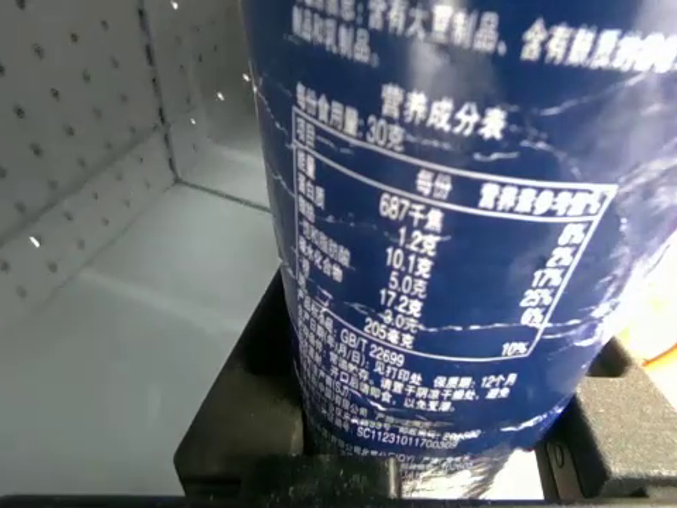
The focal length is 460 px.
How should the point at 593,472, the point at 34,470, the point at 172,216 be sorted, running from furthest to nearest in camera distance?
1. the point at 172,216
2. the point at 34,470
3. the point at 593,472

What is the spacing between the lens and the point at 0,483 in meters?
0.24

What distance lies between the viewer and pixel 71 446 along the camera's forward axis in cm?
26.0

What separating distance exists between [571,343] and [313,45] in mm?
48

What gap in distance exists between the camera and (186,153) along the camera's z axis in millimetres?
432

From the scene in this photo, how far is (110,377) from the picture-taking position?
11.53 inches

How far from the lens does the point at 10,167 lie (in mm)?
277

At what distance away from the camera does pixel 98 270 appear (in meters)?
0.35

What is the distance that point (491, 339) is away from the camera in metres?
0.06

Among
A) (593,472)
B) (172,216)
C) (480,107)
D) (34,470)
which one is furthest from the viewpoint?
(172,216)

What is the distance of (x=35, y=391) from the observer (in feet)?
0.92

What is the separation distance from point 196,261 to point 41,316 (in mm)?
105

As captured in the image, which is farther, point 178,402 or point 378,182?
point 178,402

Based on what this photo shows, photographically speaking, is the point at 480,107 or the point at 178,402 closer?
the point at 480,107

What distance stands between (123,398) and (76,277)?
10.9 centimetres

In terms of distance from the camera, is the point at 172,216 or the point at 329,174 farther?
the point at 172,216

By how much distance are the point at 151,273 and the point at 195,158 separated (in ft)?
0.45

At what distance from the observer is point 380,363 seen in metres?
0.06

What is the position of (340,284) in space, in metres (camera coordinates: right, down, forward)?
(0.000, 0.004, 0.058)

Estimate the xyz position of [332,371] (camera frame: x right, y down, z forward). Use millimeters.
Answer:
(-1, 18, 69)

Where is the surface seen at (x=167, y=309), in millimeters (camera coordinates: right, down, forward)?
(-119, 39, 333)
